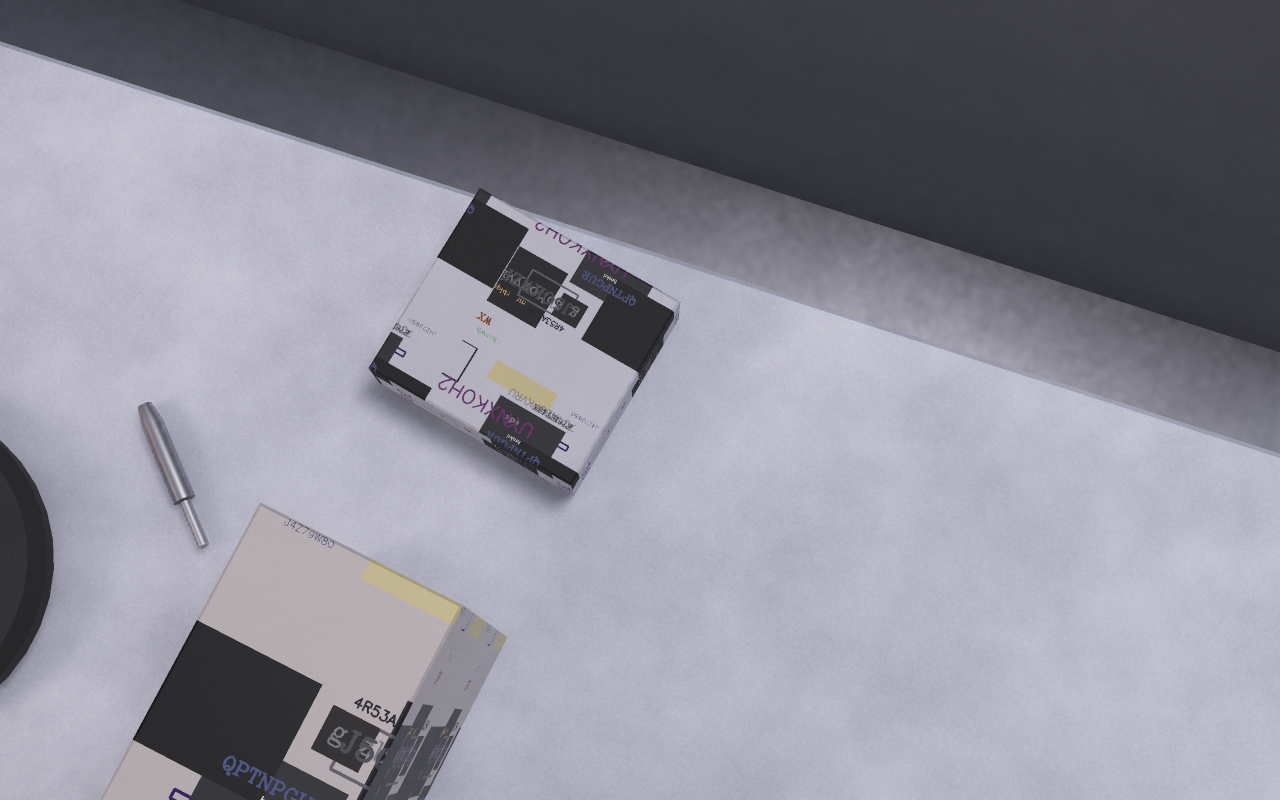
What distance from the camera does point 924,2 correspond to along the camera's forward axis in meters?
1.04

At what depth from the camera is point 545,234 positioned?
658 mm

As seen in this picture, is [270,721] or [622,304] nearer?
[270,721]

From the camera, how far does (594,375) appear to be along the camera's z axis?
0.65 metres

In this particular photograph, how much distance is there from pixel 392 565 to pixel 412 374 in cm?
6.9

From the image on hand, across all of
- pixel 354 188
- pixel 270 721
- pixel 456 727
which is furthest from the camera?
pixel 354 188

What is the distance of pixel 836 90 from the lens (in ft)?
3.99

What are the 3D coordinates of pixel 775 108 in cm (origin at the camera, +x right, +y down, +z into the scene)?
(9.0, -19.4, 128.5)

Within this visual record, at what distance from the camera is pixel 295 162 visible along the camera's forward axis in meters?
0.69

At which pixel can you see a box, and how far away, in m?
(526,341), 0.652 m

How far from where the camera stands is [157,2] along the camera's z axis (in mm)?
1493

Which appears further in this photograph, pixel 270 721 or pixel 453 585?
pixel 453 585

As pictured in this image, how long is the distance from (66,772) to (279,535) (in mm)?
207

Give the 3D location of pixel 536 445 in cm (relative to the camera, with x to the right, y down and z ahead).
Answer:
(-3.5, 1.5, 64.6)

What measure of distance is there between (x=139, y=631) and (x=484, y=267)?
17.3 cm

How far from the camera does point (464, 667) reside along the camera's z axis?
57.5 cm

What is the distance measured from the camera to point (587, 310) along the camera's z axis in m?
0.65

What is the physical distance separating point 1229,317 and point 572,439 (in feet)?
2.90
